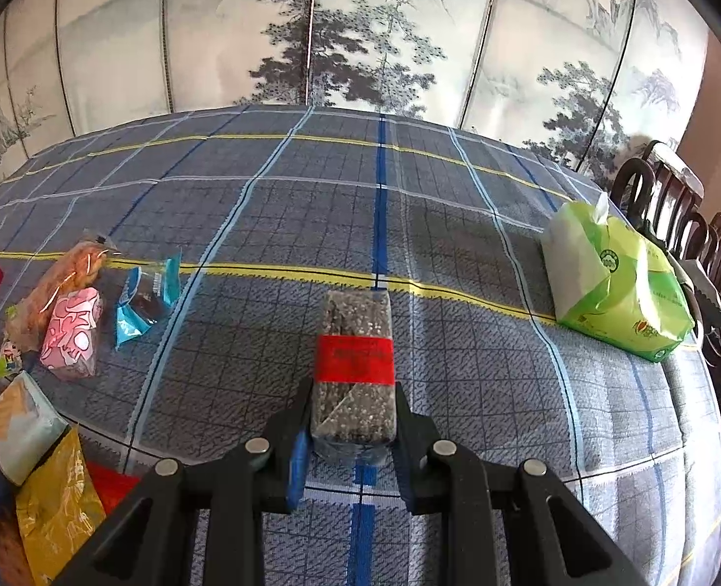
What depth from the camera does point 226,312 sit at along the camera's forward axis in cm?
14.6

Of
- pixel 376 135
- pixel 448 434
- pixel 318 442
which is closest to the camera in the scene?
pixel 318 442

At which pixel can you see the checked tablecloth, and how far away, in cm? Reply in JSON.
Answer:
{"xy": [453, 214], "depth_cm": 23.4}

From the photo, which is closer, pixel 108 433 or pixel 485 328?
pixel 108 433

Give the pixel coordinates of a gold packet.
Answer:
(59, 505)

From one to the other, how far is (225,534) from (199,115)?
514 mm

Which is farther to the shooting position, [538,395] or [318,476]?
[538,395]

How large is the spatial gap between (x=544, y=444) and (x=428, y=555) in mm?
73

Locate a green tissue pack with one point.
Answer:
(616, 283)

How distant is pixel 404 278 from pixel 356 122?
0.289 m

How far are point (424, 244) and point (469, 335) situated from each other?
0.244 ft

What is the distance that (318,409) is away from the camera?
0.089 meters

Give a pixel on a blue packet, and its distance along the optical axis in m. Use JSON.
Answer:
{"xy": [144, 295], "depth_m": 0.120}

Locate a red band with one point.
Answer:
[355, 359]

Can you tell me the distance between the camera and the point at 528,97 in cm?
71.6

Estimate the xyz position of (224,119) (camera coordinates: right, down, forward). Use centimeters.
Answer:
(-18.9, -25.0, 34.8)

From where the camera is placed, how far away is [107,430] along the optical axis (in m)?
0.093

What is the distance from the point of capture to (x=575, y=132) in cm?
75.6

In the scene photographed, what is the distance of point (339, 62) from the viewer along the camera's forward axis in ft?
2.210

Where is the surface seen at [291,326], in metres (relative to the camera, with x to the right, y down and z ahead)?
(-0.034, 0.016, 0.147)

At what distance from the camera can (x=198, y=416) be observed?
11.0cm

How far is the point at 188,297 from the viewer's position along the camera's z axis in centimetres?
14.9

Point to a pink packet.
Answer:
[71,333]
